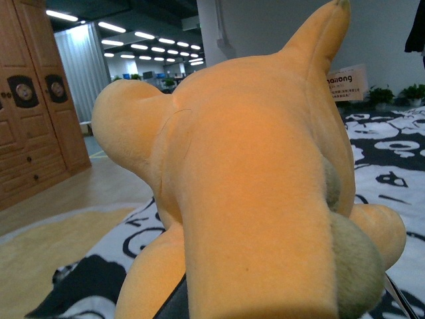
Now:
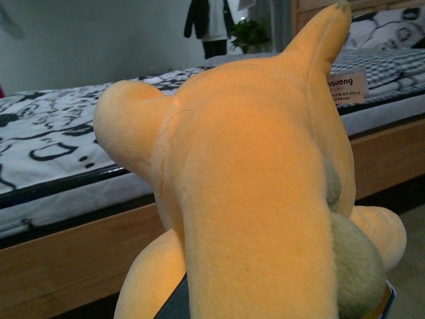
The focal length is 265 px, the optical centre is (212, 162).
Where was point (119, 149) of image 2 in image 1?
moved
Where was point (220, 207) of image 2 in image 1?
moved
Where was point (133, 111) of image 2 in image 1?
moved
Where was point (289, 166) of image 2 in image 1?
moved
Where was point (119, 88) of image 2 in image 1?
moved
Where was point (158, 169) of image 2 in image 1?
moved
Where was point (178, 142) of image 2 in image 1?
moved
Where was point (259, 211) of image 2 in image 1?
moved
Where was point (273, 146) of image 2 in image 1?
moved
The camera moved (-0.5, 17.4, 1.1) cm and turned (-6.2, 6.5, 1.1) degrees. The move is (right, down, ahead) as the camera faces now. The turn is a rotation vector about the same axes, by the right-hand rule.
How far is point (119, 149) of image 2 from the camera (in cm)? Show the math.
In image 1: it moved, so can't triangulate
Depth ≈ 11.4 cm
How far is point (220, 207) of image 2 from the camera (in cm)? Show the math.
In image 1: it moved, so can't triangulate
Depth ≈ 6.4 cm
